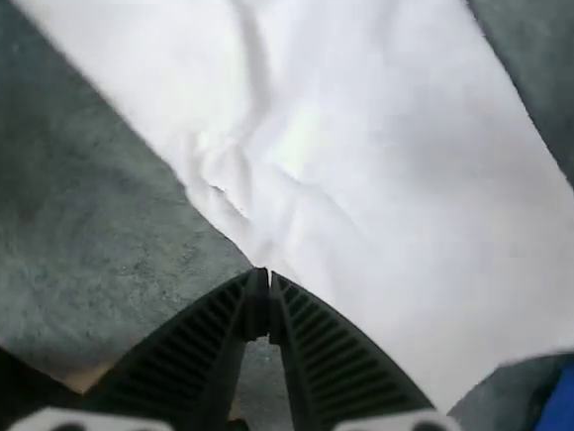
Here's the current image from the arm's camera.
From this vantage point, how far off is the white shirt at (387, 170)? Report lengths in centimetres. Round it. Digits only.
21
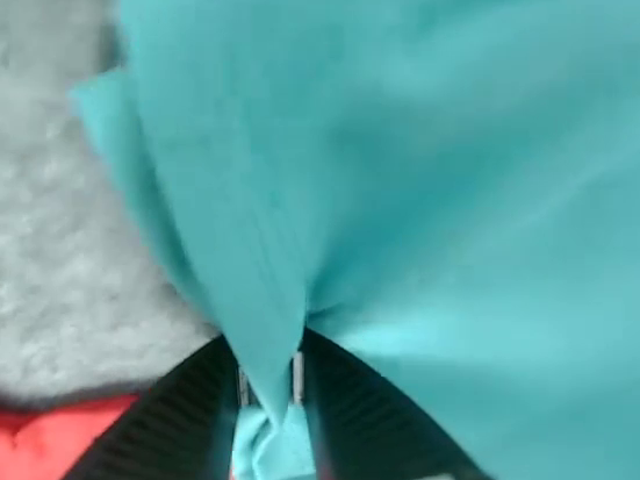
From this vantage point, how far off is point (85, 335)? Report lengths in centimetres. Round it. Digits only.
11
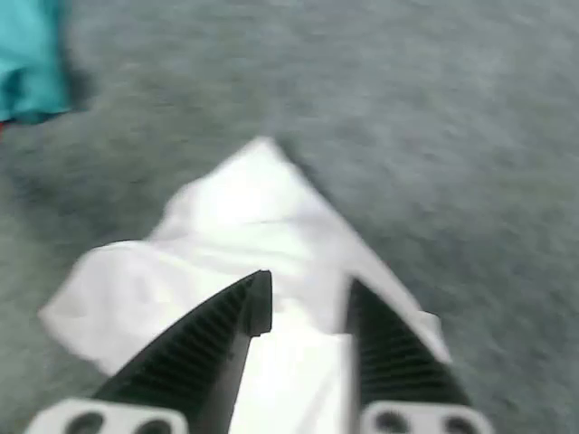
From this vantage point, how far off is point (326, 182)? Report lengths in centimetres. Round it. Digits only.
23
